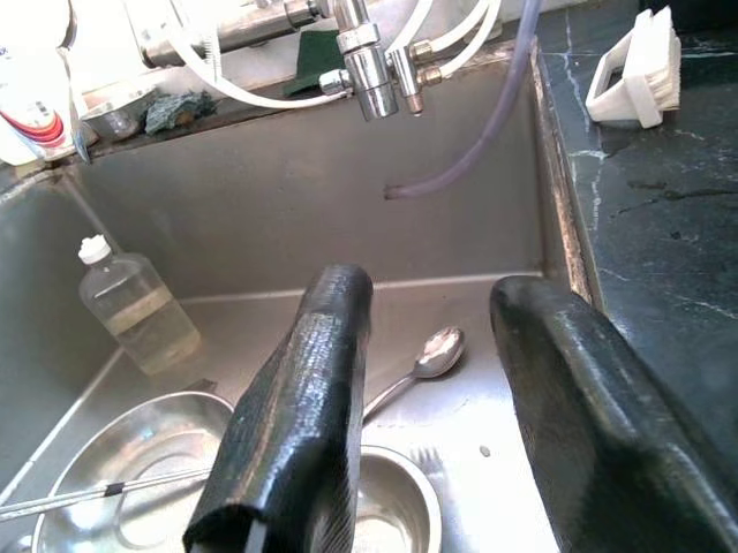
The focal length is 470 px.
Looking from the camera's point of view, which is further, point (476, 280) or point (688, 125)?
point (476, 280)

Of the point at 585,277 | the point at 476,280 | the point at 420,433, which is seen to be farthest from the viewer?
the point at 476,280

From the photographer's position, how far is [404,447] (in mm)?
356

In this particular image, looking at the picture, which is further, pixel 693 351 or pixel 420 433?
pixel 420 433

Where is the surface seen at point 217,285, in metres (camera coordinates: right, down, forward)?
(-0.184, 0.016, 0.557)

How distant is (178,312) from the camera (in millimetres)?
517

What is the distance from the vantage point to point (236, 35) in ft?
1.246

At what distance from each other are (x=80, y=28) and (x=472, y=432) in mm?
520

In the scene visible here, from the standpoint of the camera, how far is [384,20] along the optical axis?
38.5 cm

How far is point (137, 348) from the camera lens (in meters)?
0.495

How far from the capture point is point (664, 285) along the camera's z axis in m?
0.120

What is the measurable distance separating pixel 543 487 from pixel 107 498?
0.433 meters

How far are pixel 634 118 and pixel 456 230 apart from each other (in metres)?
0.249

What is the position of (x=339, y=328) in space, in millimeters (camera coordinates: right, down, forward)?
(-5, 9, 70)

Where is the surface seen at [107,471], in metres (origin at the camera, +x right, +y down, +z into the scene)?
(-0.236, 0.180, 0.412)

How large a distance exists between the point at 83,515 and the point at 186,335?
0.643 ft

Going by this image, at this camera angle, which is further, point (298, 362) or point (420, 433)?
point (420, 433)

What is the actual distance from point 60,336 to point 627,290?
1.826 ft

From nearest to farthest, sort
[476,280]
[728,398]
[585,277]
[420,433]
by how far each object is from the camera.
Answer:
[728,398] → [585,277] → [420,433] → [476,280]

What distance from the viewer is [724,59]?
0.663ft

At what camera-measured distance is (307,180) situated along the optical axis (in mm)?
436

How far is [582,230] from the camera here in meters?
0.152

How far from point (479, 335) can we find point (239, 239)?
0.272 metres
